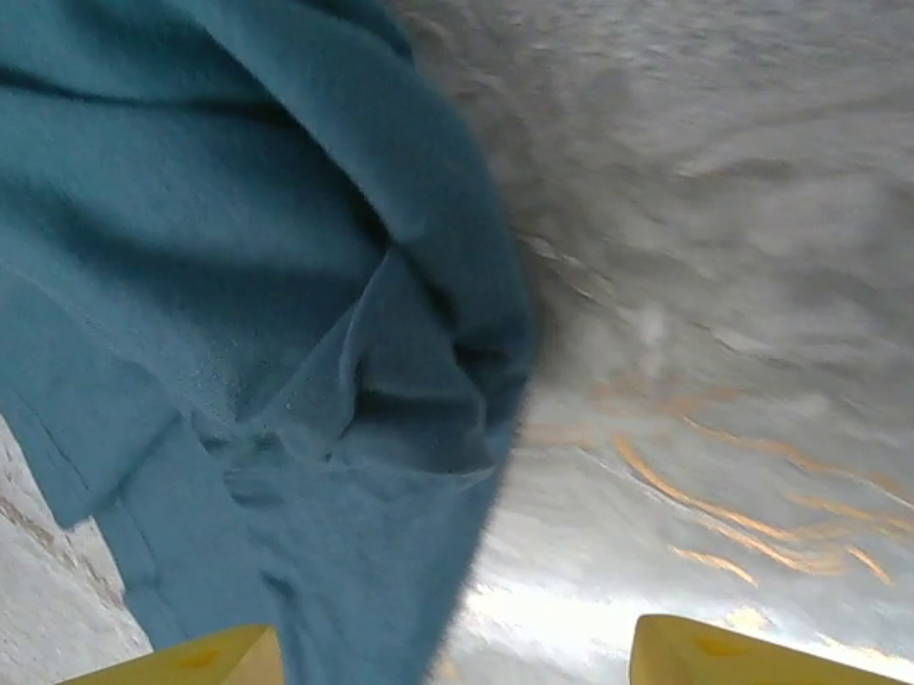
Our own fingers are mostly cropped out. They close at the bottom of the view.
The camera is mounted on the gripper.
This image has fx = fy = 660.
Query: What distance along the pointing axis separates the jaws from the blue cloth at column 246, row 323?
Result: Around 0.055 m
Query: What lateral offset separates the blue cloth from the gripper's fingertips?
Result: 0.041 m left
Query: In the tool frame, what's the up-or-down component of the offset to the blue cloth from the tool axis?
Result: 0.030 m up
